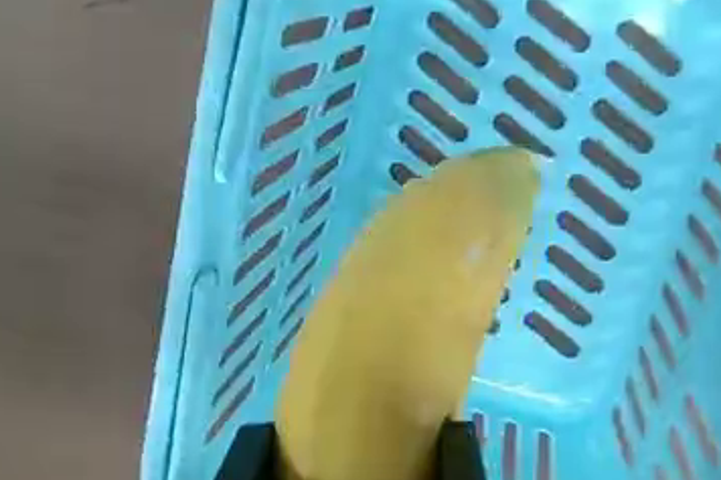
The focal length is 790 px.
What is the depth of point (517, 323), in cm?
38.0
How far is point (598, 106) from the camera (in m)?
0.345
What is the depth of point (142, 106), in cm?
38.4
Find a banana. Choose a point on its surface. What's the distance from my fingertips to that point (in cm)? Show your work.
Where the fingertips would meet: pixel (362, 456), depth ≈ 15.6 cm
Banana: pixel (387, 349), depth ≈ 14.4 cm
Forward = object depth - fingertip depth = 14.4 - 15.6 = -1.2 cm
Right of the fingertips ≈ 0.5 cm
Down from the fingertips ≈ -2.4 cm
Straight-line distance = √(forward² + right² + down²) = √((-1.2)² + 0.5² + (-2.4)²) = 2.7 cm
